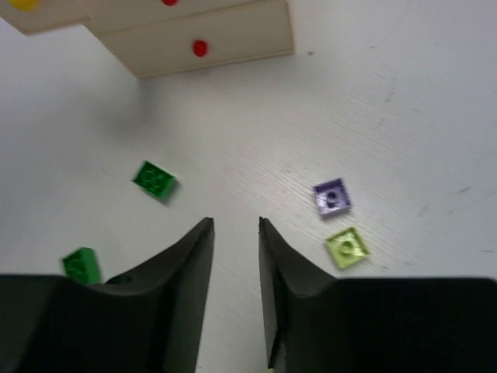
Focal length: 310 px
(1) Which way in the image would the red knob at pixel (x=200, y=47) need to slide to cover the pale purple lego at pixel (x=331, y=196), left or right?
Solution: right
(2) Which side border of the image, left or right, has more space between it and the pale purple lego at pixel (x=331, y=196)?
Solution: left
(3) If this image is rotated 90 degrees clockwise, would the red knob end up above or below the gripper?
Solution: above
